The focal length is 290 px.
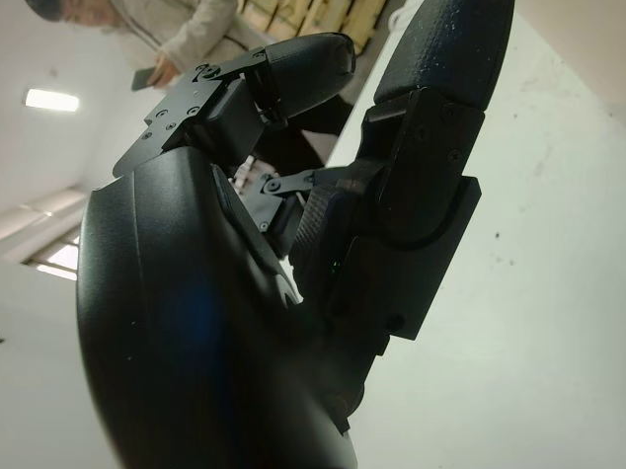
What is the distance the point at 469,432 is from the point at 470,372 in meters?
0.021

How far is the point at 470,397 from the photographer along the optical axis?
114 millimetres

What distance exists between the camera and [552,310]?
9.8 centimetres

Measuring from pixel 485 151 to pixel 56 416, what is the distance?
2.549 ft

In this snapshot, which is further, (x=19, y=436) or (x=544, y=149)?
(x=19, y=436)

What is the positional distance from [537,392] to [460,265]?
2.09 inches

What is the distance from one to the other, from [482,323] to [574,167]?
0.065 metres

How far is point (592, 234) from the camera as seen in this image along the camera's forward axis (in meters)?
0.093

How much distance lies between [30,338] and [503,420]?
805mm

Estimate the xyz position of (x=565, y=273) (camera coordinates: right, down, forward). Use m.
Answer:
(0.082, 0.012, 0.097)

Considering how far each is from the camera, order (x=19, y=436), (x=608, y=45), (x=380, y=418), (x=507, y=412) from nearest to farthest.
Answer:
(x=608, y=45)
(x=507, y=412)
(x=380, y=418)
(x=19, y=436)

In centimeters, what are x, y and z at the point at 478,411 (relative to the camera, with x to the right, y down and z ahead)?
(6.0, 6.4, 11.0)

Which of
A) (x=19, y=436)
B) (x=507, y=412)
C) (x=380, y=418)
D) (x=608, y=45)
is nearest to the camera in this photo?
(x=608, y=45)

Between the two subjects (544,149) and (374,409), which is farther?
(374,409)

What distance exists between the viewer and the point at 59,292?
0.669m

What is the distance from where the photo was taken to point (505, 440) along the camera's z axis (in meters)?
0.099

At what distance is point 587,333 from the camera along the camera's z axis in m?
0.088

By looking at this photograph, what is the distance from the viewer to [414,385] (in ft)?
0.453

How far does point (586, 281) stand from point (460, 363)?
0.176 ft

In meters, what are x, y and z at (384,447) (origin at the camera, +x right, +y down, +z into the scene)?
(0.034, 0.102, 0.143)

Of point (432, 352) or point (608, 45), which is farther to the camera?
point (432, 352)

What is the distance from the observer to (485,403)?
10.9 cm

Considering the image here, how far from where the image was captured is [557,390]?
0.090 m
